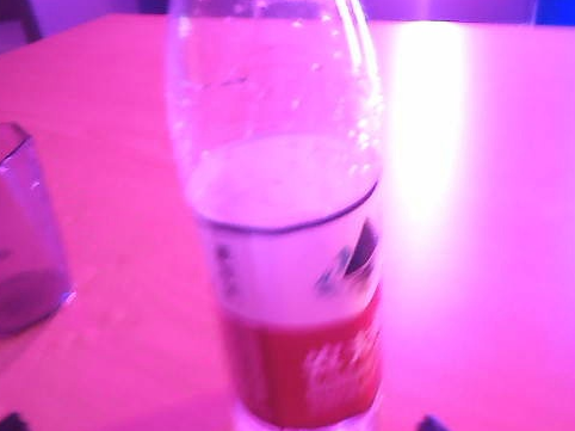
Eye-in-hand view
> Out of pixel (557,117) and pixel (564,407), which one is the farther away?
Pixel (557,117) is the farther one.
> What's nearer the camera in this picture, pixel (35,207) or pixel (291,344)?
Pixel (291,344), by the look of it.
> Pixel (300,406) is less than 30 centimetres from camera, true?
yes
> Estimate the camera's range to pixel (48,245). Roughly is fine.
I'd say 31 centimetres.
